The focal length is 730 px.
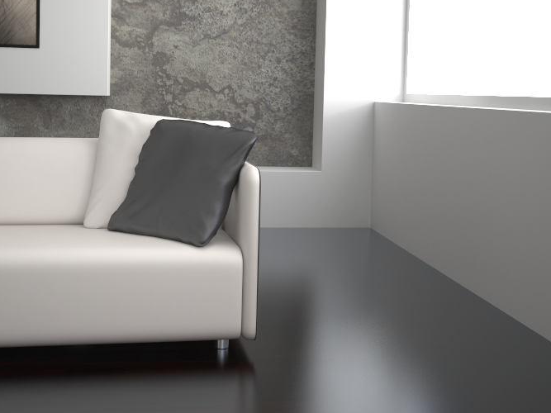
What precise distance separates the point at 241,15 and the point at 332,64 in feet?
2.43

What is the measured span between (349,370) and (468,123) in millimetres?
1551

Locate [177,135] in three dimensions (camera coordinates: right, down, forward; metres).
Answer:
(-0.38, -0.28, 2.82)

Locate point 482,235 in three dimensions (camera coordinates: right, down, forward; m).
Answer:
(0.95, 0.13, 3.44)

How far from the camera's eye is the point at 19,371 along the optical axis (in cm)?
239

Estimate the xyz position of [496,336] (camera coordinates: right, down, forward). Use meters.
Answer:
(0.85, 0.50, 2.94)

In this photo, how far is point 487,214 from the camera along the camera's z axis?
3.38m

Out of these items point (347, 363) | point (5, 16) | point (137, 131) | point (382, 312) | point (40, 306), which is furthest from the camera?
point (5, 16)

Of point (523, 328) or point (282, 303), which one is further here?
point (282, 303)

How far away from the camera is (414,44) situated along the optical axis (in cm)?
490

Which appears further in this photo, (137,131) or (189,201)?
(137,131)

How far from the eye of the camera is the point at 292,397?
229 cm

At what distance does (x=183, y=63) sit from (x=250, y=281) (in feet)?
9.15

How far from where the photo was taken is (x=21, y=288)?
2386 millimetres

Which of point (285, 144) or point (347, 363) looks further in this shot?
point (285, 144)

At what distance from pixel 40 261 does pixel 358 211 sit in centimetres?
301

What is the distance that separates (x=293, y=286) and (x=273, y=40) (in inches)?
85.6

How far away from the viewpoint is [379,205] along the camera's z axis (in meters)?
4.90

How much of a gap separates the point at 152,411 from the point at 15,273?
655 mm

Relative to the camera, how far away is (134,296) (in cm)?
247

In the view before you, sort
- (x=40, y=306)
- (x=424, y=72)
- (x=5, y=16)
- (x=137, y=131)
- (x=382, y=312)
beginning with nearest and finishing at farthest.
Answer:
(x=40, y=306) → (x=137, y=131) → (x=382, y=312) → (x=5, y=16) → (x=424, y=72)

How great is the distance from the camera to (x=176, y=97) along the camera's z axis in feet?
16.4

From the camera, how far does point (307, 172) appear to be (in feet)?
16.3
